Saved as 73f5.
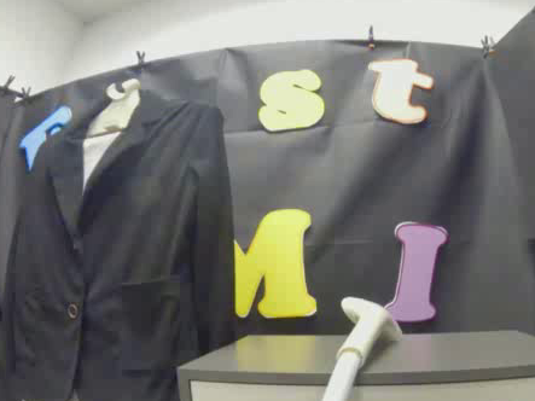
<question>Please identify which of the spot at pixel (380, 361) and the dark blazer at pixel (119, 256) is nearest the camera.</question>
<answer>The spot at pixel (380, 361)</answer>
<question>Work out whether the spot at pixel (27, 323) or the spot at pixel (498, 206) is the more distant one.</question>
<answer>The spot at pixel (498, 206)</answer>
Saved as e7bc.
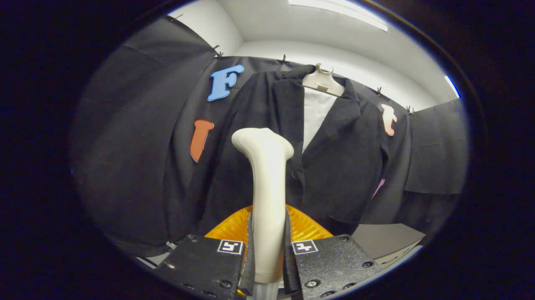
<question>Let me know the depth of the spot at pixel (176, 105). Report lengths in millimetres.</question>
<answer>~700 millimetres</answer>
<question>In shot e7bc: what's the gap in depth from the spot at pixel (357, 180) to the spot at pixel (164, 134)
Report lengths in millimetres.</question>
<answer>~413 millimetres</answer>
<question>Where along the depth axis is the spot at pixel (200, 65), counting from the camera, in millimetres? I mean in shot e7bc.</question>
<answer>~751 millimetres</answer>
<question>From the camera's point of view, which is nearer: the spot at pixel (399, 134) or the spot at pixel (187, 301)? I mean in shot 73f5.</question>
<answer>The spot at pixel (187, 301)</answer>
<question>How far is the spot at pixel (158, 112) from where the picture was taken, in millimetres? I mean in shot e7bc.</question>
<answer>~595 millimetres</answer>
